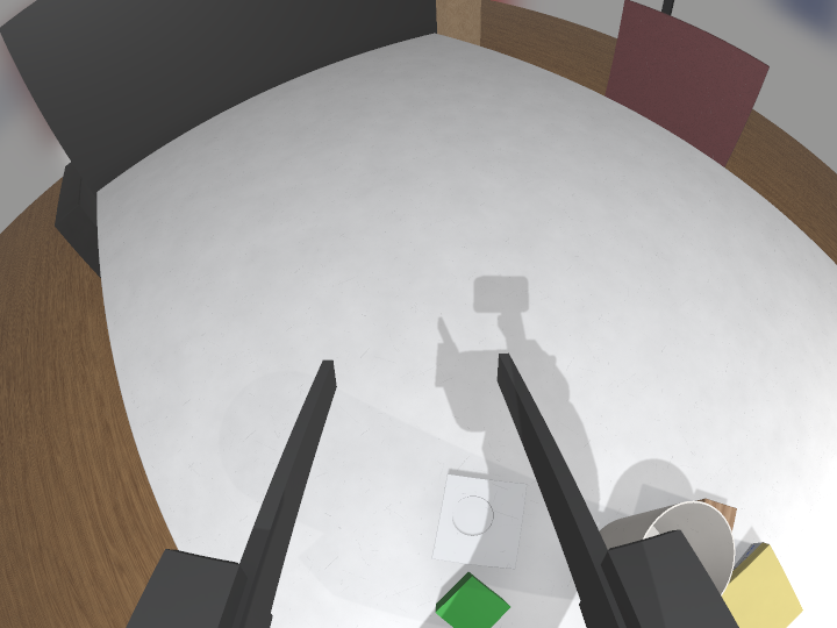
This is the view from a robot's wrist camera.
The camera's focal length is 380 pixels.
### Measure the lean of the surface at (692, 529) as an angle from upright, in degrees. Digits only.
1

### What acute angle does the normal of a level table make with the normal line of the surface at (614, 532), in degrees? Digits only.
88

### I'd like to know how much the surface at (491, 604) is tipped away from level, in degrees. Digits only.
0

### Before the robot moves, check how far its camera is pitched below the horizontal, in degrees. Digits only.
57

